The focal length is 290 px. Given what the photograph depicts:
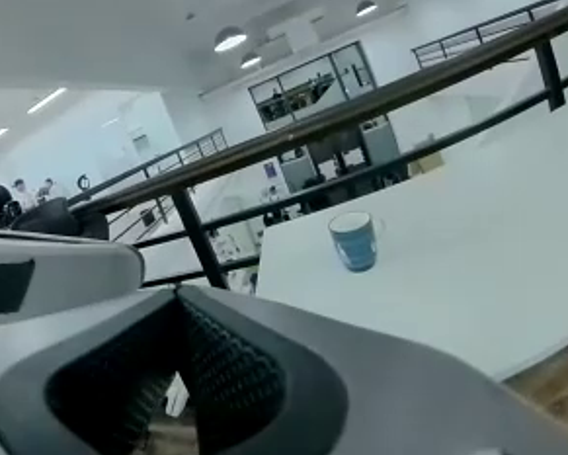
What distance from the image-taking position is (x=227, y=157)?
94.8 centimetres

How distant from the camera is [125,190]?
3.285 ft

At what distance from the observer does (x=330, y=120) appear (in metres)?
0.895

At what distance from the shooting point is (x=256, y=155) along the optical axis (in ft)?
3.106

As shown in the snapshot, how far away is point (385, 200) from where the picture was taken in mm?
813

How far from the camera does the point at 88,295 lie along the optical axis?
109 millimetres

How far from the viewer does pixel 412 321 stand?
444 millimetres

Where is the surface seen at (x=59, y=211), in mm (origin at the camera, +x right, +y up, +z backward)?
(-808, 16, -886)

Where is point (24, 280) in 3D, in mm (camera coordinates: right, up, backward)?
(-95, -27, -87)

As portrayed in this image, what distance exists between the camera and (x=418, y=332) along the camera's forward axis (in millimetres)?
422

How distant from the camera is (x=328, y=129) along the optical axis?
912 millimetres

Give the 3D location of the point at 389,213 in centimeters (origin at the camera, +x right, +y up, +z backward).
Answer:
(25.3, 2.6, -74.5)
